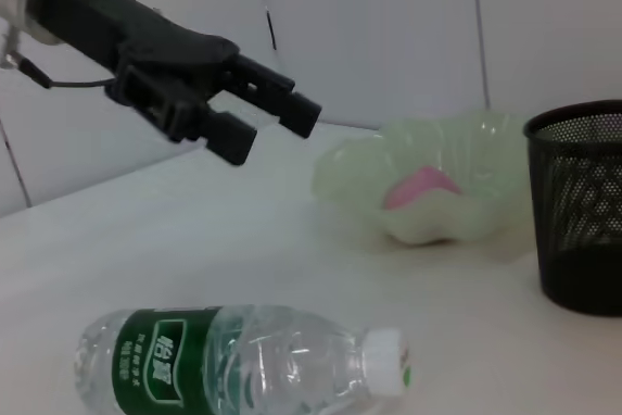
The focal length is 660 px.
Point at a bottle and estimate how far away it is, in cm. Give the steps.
Position in the image: (242, 366)
Edge pixels: (75, 366), (409, 366)
Size in the image = 409 - 75 = 334 px
Physical size ≈ 17.8 cm
Depth = focal length × physical size / size in the image = 660 × 17.8 / 334 = 35.2 cm
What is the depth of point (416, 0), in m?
0.714
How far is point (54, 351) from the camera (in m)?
0.473
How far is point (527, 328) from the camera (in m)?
0.377
